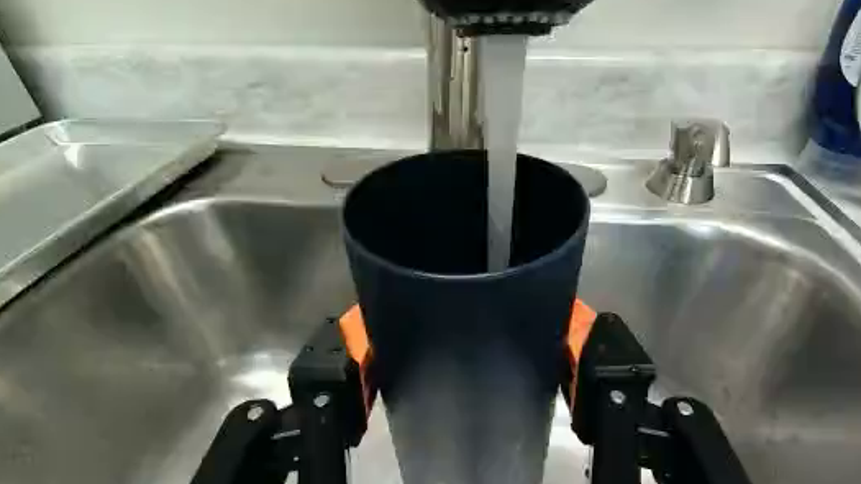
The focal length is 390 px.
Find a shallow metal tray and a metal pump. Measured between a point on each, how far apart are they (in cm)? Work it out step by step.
Shallow metal tray: pixel (76, 196), depth ≈ 34.7 cm
Metal pump: pixel (684, 166), depth ≈ 32.4 cm
Gap in the image plane ≈ 53.2 cm
Depth gap = 34.7 - 32.4 = 2.3 cm
Distance = √(gap in the image plane² + depth gap²) = √(53.2² + 2.3²) = 53.2 cm
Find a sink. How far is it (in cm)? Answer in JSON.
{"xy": [174, 361], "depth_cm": 34.9}
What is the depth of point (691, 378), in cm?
35.2
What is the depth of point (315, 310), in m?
0.389
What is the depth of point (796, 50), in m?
0.354
